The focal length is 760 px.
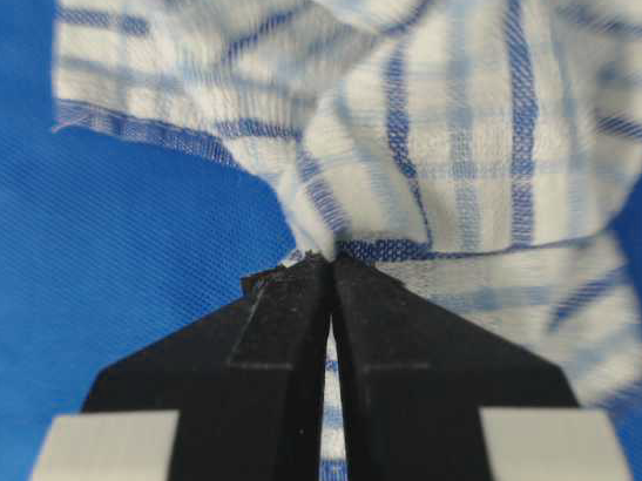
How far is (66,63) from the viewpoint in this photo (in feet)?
0.64

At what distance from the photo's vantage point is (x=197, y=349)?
96 millimetres

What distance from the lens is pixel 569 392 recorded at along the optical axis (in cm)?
8.2

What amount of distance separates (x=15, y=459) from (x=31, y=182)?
0.08m

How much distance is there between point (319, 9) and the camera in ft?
0.60

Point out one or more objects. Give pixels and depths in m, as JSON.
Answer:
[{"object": "fabric", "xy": [464, 102], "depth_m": 0.175}]

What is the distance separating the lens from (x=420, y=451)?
7.7 cm

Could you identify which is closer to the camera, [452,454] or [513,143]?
[452,454]

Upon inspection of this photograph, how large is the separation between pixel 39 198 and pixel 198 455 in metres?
0.15

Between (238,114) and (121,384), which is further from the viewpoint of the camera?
(238,114)

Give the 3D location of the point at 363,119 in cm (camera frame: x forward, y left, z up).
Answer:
(17.3, -1.0, 2.8)

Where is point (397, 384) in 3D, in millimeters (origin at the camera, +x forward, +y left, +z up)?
(84, -8, -16)

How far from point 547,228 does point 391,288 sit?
0.07 m

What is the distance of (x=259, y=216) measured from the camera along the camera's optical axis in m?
0.21

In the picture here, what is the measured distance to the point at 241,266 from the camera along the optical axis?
0.21m

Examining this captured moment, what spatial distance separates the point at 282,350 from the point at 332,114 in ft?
0.29

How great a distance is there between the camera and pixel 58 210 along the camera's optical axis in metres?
0.21

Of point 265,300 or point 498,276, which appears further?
point 498,276
